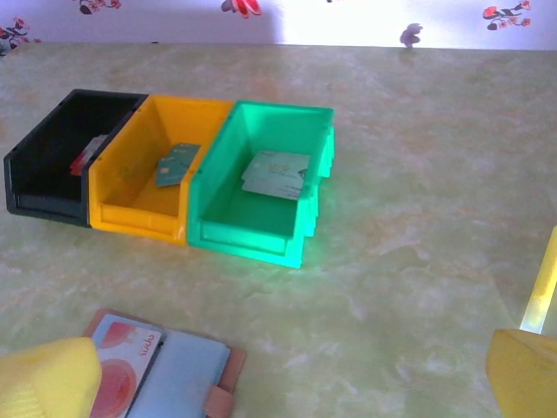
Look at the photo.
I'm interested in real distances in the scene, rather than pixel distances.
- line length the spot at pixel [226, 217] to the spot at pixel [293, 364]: 7 inches
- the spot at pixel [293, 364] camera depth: 14 inches
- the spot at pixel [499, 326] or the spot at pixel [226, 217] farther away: the spot at pixel [226, 217]
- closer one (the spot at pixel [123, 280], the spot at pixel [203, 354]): the spot at pixel [203, 354]
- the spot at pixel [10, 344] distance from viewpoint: 15 inches
